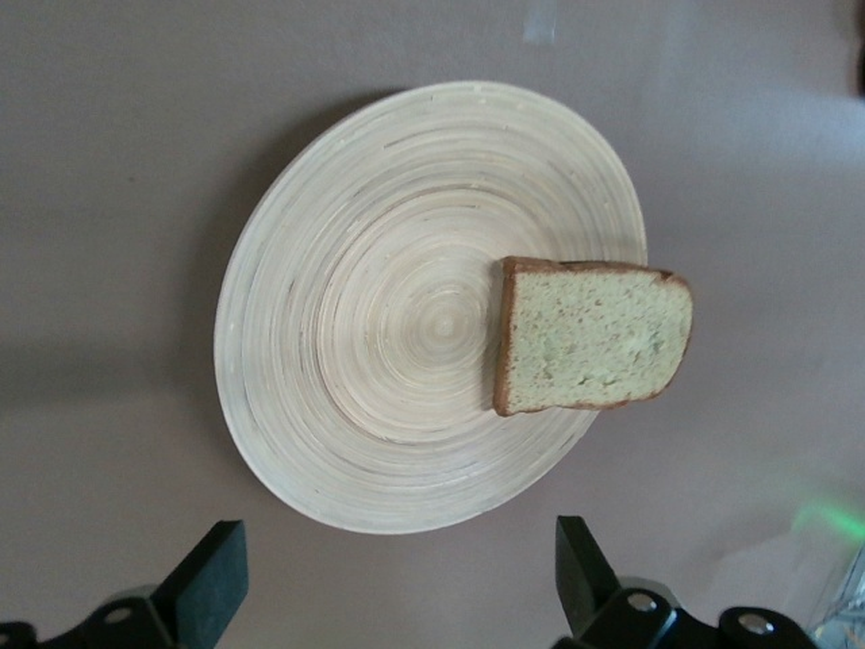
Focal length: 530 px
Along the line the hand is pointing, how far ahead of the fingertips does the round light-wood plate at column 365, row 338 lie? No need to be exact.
0.18 meters
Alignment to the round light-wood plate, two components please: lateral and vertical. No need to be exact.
0.04 meters left, 0.04 meters up
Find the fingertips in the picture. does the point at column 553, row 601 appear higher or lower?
lower
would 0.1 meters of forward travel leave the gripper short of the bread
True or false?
true
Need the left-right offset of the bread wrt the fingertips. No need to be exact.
0.12 meters right
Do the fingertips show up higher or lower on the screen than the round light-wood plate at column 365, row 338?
lower
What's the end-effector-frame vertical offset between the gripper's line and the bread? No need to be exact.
0.04 meters up
